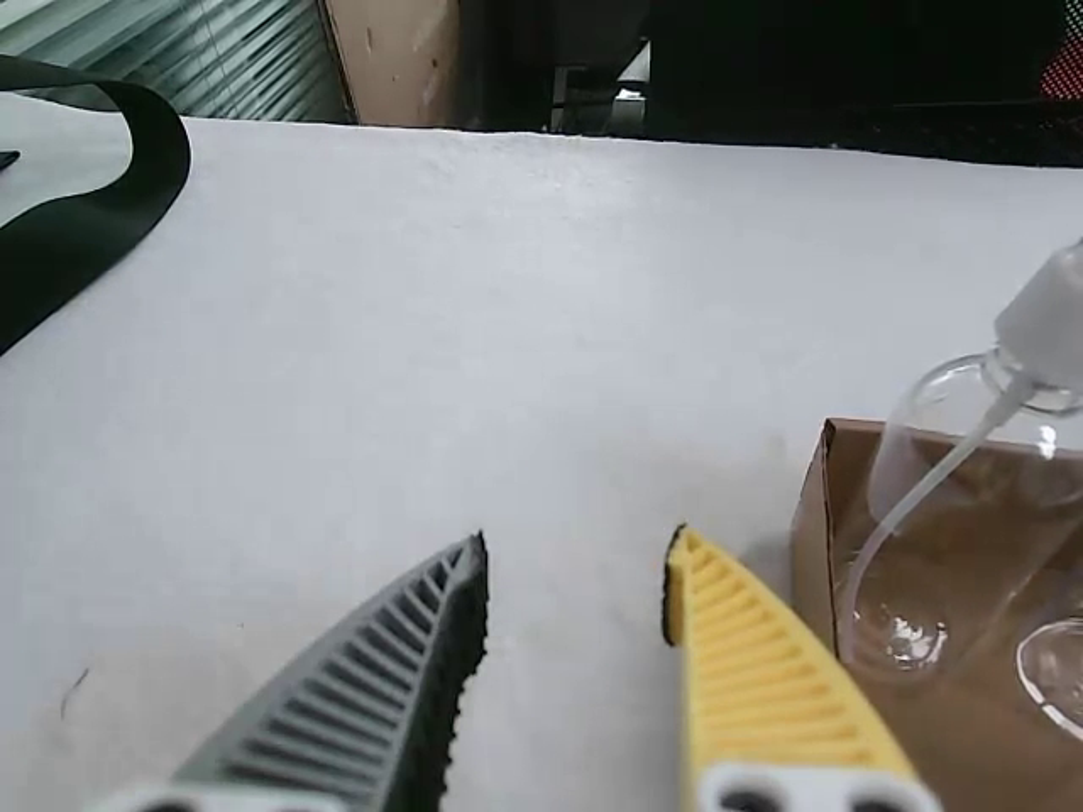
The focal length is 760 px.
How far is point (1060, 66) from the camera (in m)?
0.518
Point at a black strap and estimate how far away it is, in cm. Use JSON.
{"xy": [61, 244], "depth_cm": 37.8}
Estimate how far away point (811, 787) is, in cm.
7.8
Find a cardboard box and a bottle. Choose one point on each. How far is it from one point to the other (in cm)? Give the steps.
Cardboard box: at (978, 740), depth ≈ 21.7 cm
Bottle: at (972, 499), depth ≈ 17.2 cm
Offset in the image plane ≈ 7.9 cm
Depth offset = 21.7 − 17.2 = 4.5 cm
Distance = √(offset in the image plane² + depth offset²) = √(7.9² + 4.5²) = 9.1 cm
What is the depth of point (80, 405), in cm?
32.4
